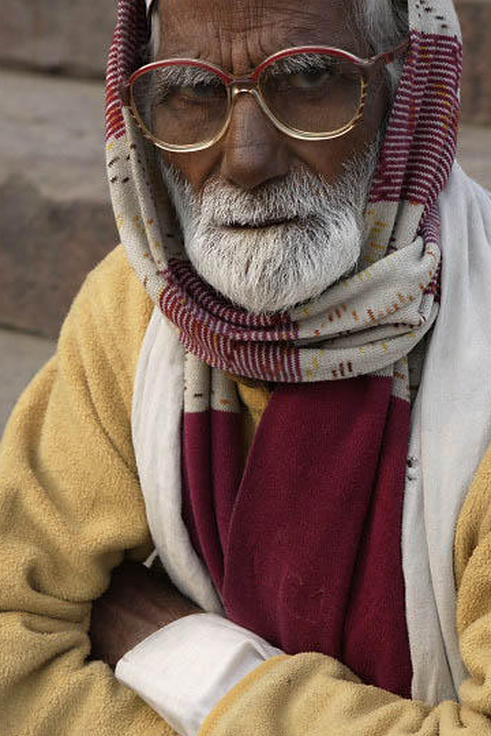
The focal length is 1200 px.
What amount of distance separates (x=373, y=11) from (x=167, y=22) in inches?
12.2

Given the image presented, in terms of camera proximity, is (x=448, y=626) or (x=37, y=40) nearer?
(x=448, y=626)

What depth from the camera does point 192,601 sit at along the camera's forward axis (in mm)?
2015

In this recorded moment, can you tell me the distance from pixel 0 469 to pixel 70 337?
0.25 m

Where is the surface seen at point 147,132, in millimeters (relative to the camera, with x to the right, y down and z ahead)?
(-149, -359, 1831)

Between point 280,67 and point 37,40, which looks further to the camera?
point 37,40

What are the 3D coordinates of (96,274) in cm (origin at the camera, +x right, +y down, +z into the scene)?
(-27, -17, 214)

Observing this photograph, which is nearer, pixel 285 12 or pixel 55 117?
pixel 285 12

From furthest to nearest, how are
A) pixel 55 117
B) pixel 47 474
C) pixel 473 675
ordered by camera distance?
1. pixel 55 117
2. pixel 47 474
3. pixel 473 675

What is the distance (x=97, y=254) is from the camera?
331cm

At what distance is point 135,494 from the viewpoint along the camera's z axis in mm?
1963

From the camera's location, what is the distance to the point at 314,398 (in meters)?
1.80

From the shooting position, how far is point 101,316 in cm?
205

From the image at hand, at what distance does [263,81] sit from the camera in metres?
1.71

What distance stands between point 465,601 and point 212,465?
47 cm

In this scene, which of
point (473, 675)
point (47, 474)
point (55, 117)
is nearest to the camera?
point (473, 675)

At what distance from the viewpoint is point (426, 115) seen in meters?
1.79

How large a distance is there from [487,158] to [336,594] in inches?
84.9

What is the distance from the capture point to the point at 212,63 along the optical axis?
1742 millimetres

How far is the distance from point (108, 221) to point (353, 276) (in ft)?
5.39

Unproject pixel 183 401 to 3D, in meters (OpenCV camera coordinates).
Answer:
(-0.10, 0.05, 1.93)

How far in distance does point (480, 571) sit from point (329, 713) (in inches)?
11.2

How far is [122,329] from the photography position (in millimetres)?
2030
